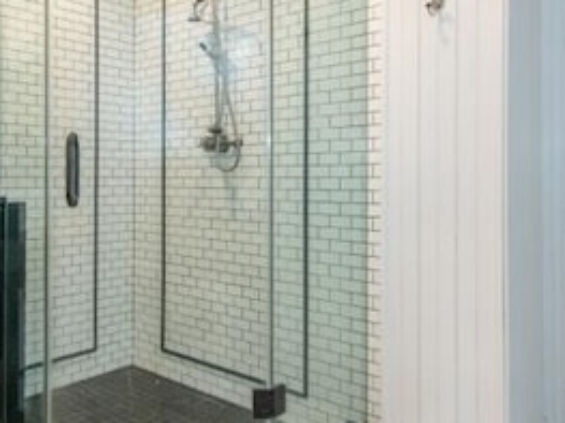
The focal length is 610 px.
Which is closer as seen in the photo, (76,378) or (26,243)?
(26,243)

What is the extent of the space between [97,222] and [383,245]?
1430 mm

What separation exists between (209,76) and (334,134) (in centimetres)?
69

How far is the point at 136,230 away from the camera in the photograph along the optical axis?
126 inches

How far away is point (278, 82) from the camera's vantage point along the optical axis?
2505mm

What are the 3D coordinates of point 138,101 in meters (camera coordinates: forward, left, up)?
(3.09, 0.77, 0.58)

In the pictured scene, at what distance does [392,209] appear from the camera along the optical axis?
2.54 meters

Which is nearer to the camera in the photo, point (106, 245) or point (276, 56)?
point (276, 56)

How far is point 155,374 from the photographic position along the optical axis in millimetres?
3149

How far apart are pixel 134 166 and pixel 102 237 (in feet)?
1.33

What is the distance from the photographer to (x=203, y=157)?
2.92 m

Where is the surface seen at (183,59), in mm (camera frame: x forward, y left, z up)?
(2949, 505, 771)

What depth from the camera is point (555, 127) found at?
261cm

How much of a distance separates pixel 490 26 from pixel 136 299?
7.00 ft

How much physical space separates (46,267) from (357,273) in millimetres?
1289

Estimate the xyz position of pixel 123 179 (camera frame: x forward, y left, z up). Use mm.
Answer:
(3108, 847, 173)

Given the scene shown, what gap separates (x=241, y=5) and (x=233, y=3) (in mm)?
61

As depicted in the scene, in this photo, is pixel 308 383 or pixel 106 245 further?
pixel 106 245

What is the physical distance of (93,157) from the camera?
294 centimetres

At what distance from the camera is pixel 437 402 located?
2.48 meters

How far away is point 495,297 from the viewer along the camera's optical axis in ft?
7.65
